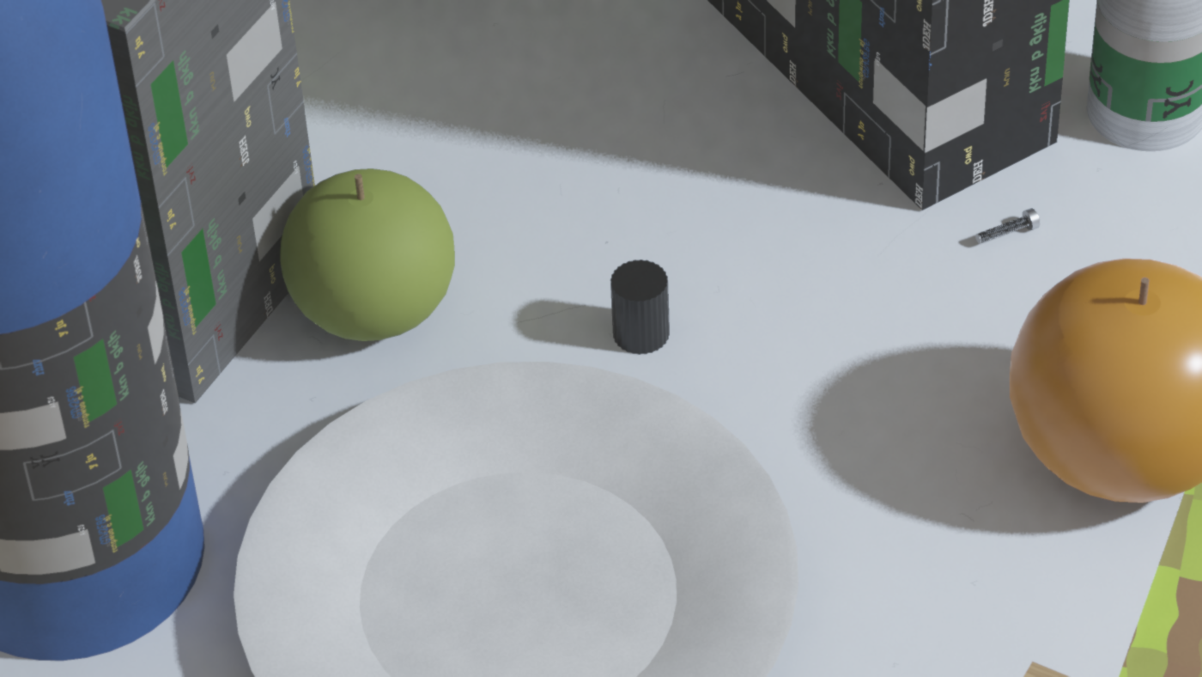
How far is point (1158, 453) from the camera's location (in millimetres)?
1075

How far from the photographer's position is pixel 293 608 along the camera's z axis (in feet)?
3.569

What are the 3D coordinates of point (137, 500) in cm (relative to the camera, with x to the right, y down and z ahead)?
(-14.4, 5.0, 105.6)

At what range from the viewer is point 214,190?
1.122m

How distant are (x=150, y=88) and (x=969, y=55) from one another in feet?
0.951

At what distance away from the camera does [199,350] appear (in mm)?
1153

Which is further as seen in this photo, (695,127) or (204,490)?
(695,127)

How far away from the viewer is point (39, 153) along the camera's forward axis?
93.7cm

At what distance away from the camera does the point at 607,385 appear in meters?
1.143

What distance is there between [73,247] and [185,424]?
19.8 centimetres

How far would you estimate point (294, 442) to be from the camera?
1.151 metres

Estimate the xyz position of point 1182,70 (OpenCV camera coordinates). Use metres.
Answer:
(0.206, -0.095, 1.203)

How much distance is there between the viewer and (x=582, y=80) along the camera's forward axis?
126.7 centimetres

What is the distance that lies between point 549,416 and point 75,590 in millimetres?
173

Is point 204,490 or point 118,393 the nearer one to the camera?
point 118,393

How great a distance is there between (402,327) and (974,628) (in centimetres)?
22.3
